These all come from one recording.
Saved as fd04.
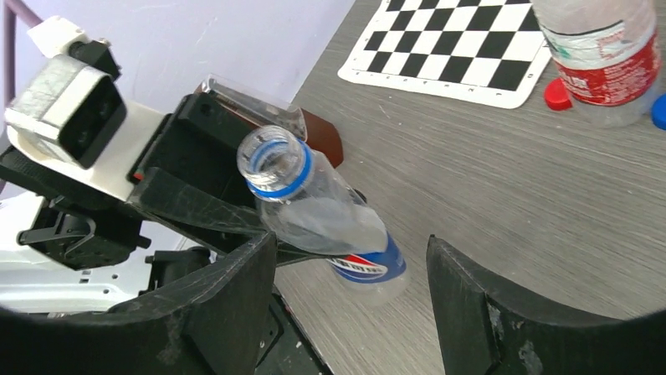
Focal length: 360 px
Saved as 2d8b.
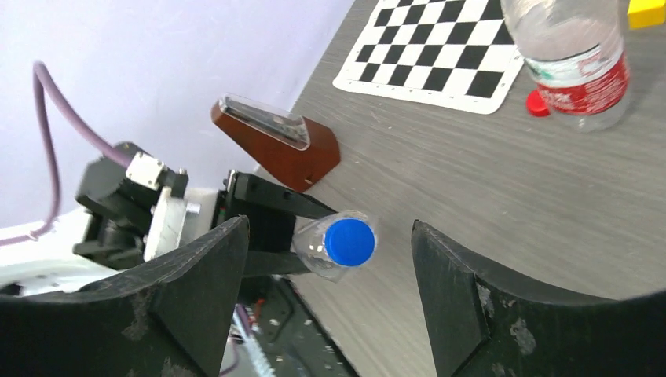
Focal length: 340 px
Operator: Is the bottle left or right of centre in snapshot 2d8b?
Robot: right
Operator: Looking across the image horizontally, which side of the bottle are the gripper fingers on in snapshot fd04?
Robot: left
